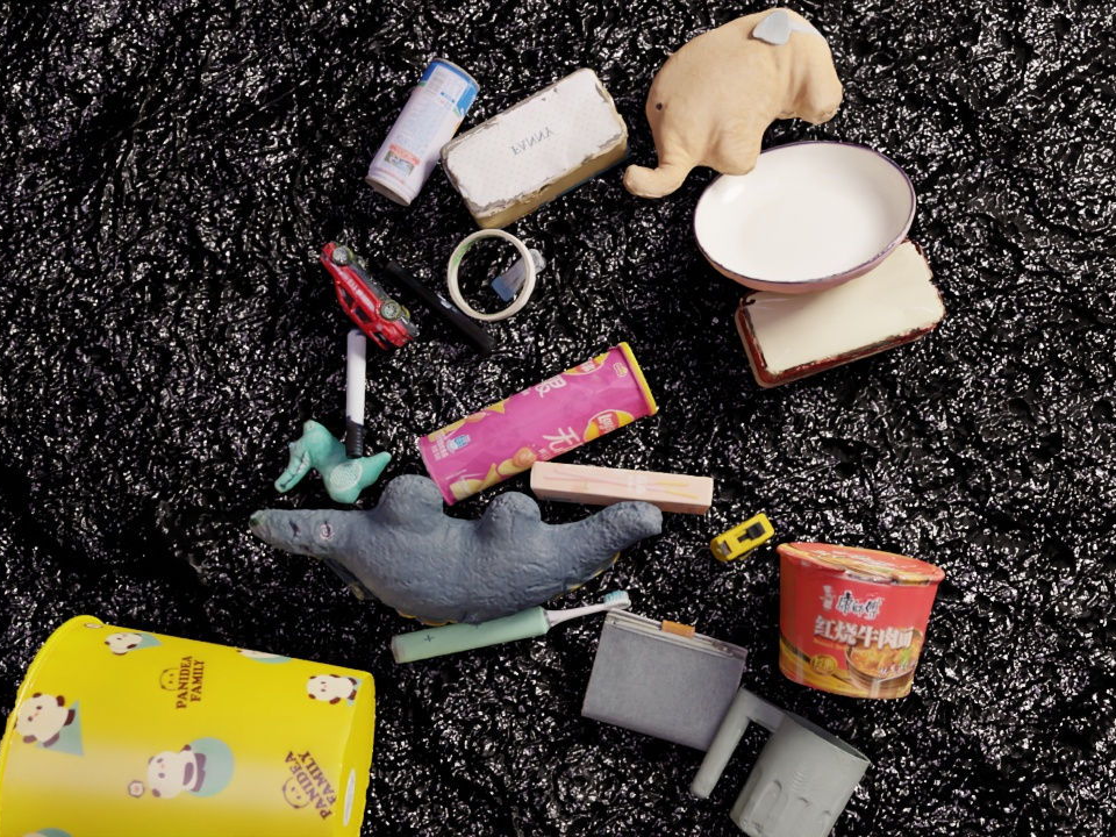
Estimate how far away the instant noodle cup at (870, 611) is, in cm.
91.0
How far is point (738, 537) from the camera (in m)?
0.941
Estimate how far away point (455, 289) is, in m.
1.007
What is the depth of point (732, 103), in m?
0.950
